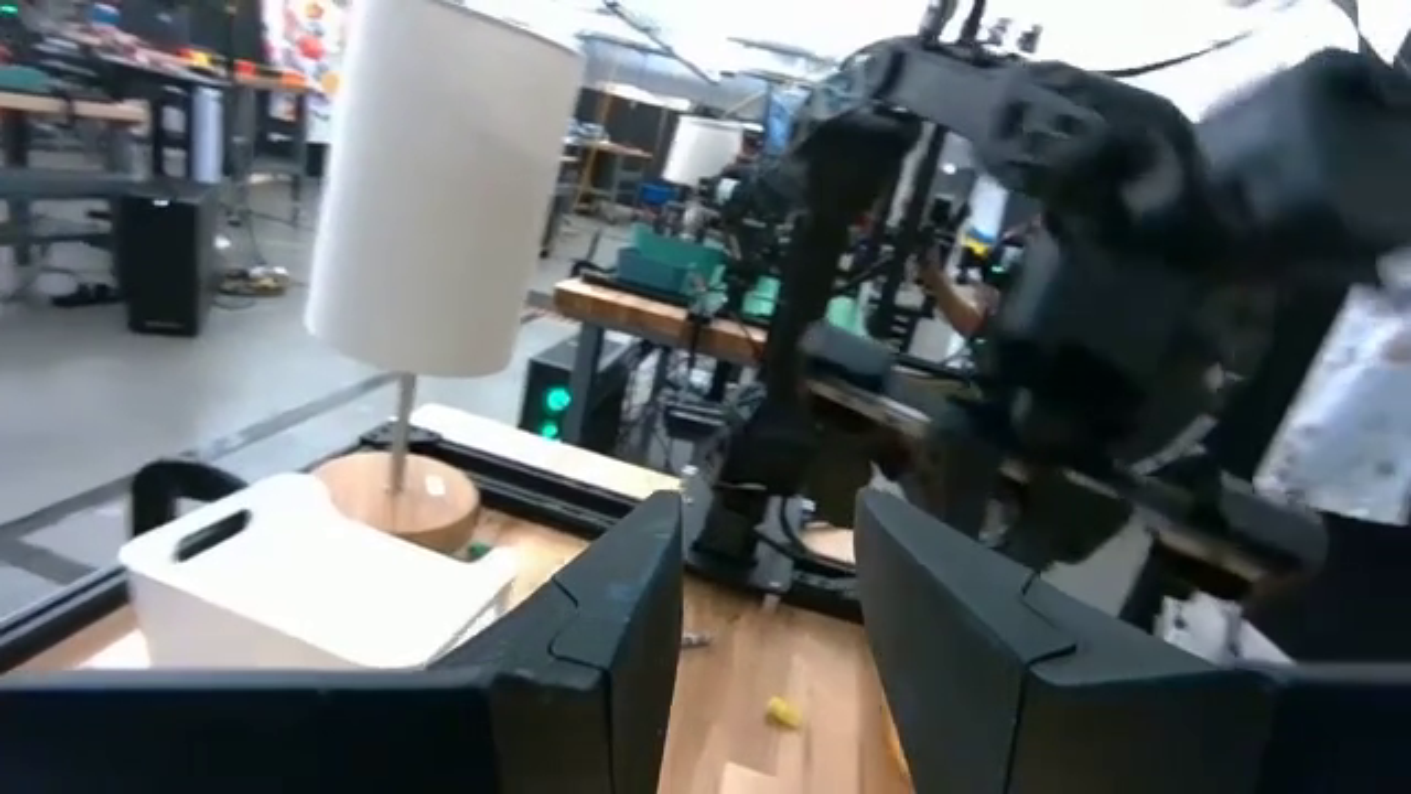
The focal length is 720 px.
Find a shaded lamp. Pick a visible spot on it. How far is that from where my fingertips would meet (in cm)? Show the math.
Where the fingertips would meet: at (776, 527), depth ≈ 11.0 cm
Shaded lamp: at (448, 131), depth ≈ 46.5 cm
Ahead = object depth − fingertip depth = 46.5 − 11.0 = 35.5 cm
Right of the fingertips ≈ -18.1 cm
Down from the fingertips ≈ -19.7 cm
Straight-line distance = √(ahead² + right² + down²) = √(35.5² + (-18.1)² + (-19.7)²) = 44.5 cm
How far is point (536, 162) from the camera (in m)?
0.51
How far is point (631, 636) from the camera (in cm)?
6.5
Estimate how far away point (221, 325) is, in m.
3.32
